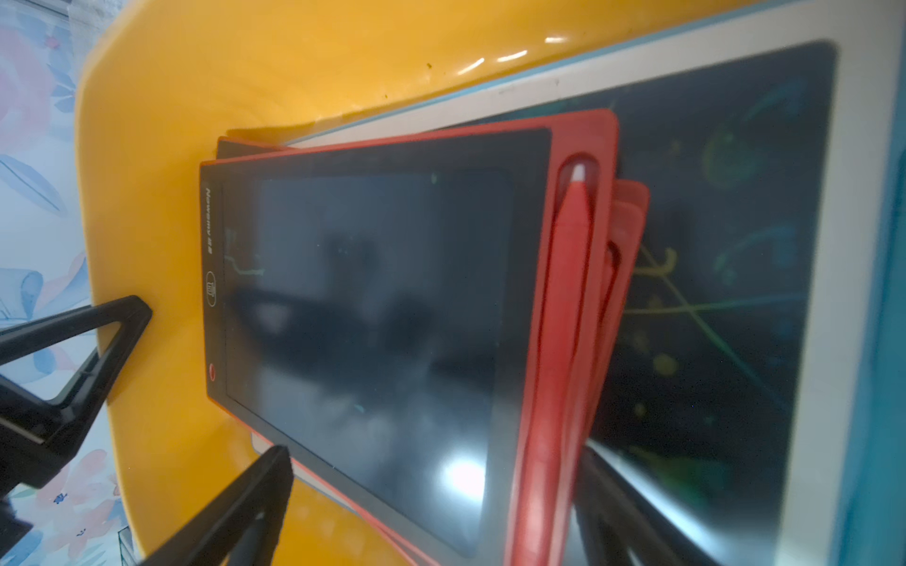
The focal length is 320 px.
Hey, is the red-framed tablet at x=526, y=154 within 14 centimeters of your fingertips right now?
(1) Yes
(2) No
(1)

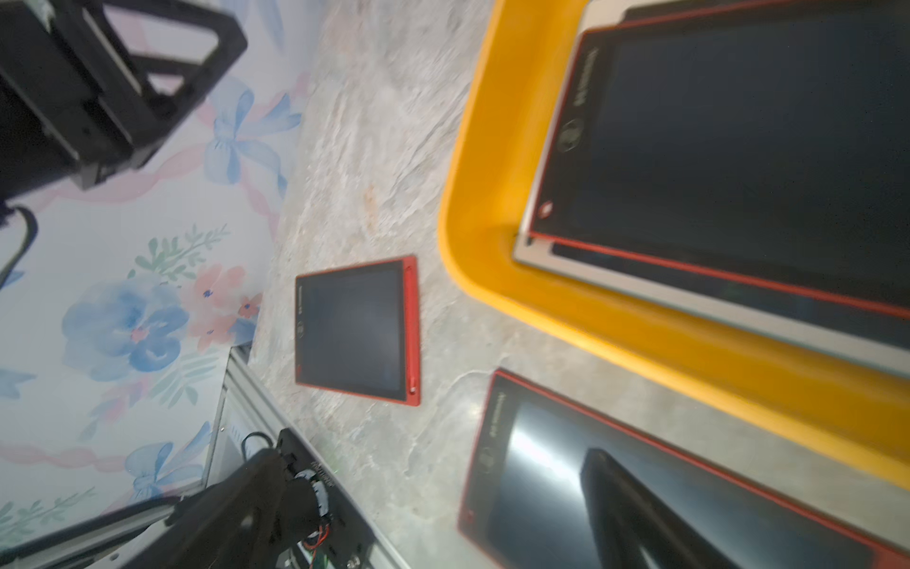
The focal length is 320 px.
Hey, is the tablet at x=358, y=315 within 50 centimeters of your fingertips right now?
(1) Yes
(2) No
(1)

